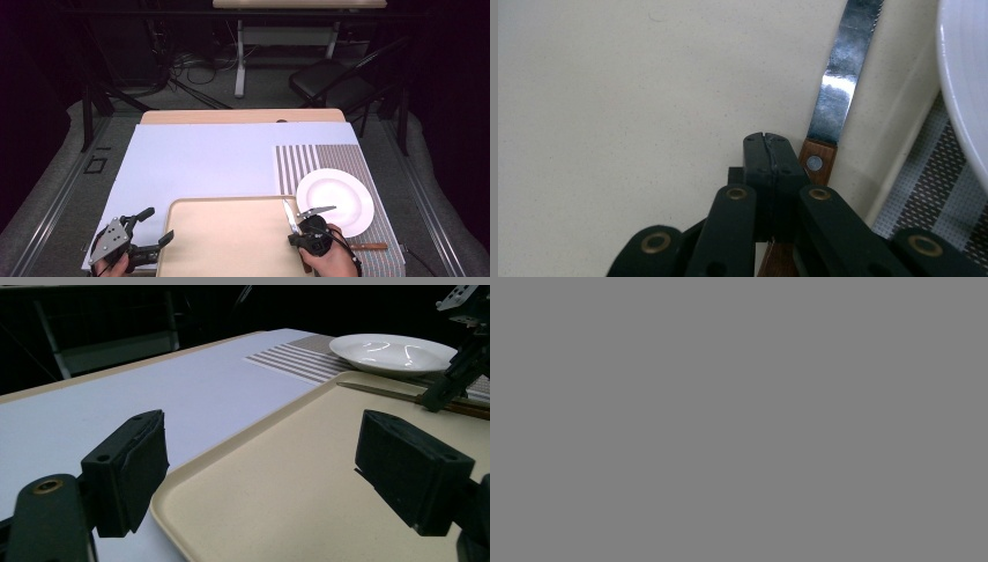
(1) For this image, determine the depth of the blade at (838,81).
Solution: About 11.1 cm.
(2) how far away is the spot at pixel (697,172) from the camera in this shot
Solution: I'd estimate 12.1 cm.
(3) How do the spot at pixel (528,66) and the spot at pixel (874,144) compare, which is closer to the camera?
Solution: The closer one is the spot at pixel (874,144).
(4) Say which is nearer to the lens: the spot at pixel (844,206) or the spot at pixel (610,239).
Solution: The spot at pixel (844,206) is closer.
(5) What's the range from the camera to the spot at pixel (883,75)?
Solution: Close to 10.6 cm.
